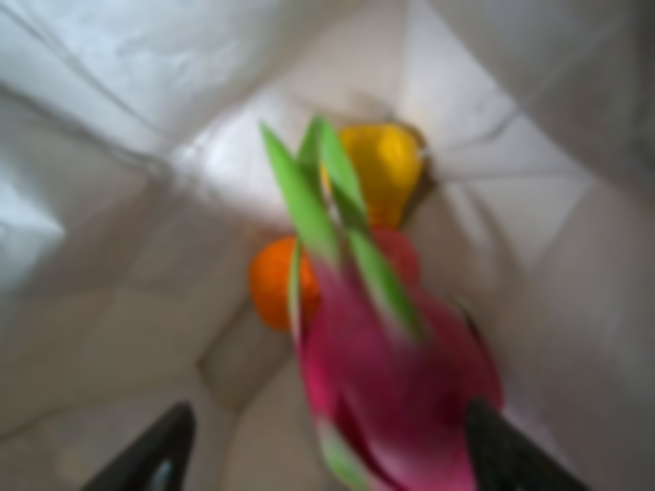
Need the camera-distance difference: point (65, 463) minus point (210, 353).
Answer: -0.098 metres
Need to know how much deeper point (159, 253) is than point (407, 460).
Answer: 0.108 metres
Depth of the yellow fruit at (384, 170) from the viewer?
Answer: 0.173 metres
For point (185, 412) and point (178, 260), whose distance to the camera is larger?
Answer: point (178, 260)
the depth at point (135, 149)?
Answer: 0.147 metres
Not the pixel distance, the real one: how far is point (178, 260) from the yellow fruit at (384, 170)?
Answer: 0.161 metres
